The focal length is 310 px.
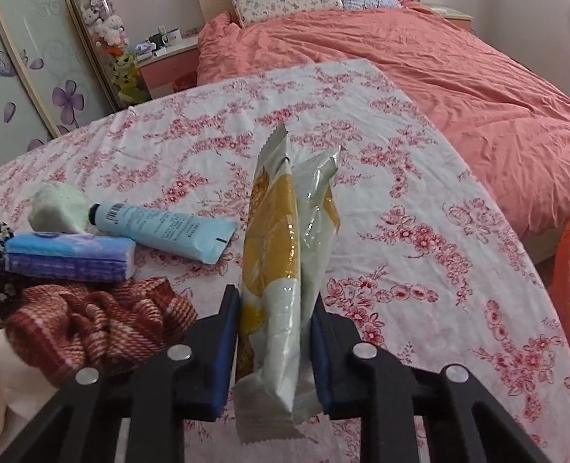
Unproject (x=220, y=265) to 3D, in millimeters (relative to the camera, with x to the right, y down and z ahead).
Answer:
(-38, 21, 181)

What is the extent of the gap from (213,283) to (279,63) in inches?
43.10

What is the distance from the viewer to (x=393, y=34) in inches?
47.30

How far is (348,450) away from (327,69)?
1.246 feet

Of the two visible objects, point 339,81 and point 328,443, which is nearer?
point 328,443

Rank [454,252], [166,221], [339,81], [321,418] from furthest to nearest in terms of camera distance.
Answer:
[339,81]
[166,221]
[454,252]
[321,418]

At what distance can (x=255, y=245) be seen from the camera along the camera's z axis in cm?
12.3

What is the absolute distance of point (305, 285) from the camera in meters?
0.108

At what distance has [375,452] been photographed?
0.047 meters

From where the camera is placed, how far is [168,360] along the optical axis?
0.235ft

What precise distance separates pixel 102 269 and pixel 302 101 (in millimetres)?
249

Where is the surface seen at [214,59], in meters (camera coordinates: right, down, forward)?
(-0.301, -0.750, 1.171)

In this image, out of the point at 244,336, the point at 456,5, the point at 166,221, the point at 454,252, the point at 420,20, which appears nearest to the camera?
the point at 244,336

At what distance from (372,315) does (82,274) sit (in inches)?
5.92

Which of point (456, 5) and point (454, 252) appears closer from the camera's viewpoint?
point (454, 252)

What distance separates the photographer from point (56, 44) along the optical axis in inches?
50.03

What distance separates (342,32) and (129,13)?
5.013ft

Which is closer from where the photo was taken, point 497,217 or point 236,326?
point 236,326

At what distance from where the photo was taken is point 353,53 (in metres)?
1.065

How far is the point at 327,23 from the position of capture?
138.9 centimetres

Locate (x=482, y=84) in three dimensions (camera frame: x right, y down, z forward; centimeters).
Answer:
(68.6, -49.4, 80.8)

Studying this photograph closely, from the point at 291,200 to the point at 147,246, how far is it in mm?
118

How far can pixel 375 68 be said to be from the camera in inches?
13.31
